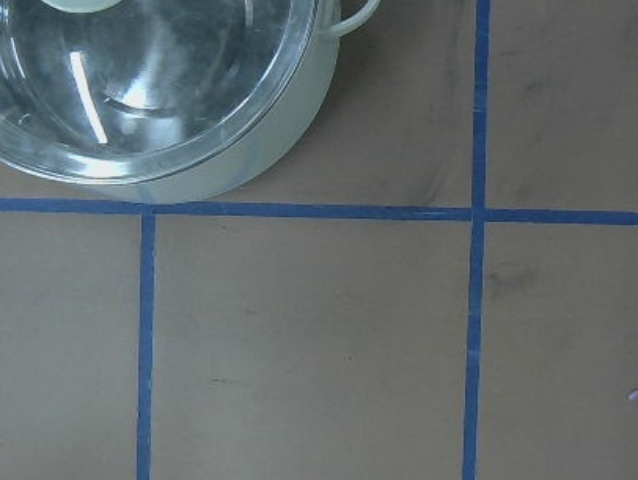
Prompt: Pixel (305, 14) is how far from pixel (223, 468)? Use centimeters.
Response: 33.3 centimetres

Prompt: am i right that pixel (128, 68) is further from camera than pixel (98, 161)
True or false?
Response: true

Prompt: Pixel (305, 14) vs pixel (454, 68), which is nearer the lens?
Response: pixel (305, 14)

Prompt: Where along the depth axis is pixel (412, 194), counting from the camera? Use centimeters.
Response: 53.3 centimetres

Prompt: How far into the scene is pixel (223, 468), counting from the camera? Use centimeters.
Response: 55.0 centimetres

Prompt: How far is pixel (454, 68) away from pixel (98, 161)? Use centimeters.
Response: 25.8 centimetres

